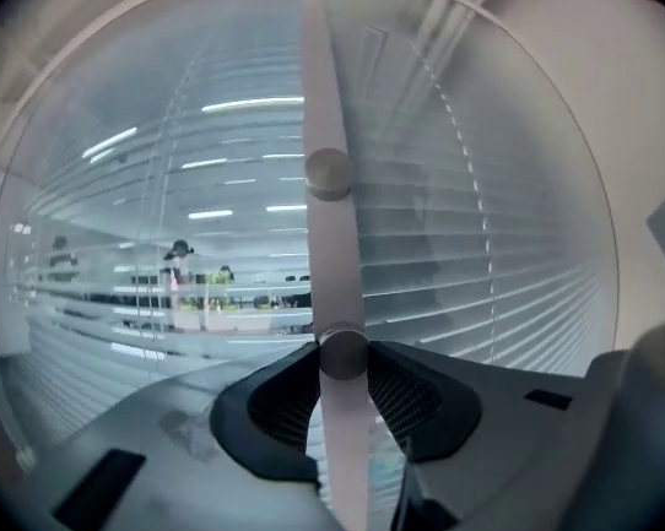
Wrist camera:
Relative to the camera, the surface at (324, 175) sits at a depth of 10.2 cm.
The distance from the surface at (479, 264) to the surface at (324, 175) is 16.7 cm.
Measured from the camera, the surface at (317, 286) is 10.6 cm away.
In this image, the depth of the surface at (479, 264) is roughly 15.4 cm.
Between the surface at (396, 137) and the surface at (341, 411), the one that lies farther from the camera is the surface at (396, 137).
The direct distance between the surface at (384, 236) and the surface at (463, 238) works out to 8.3 cm.
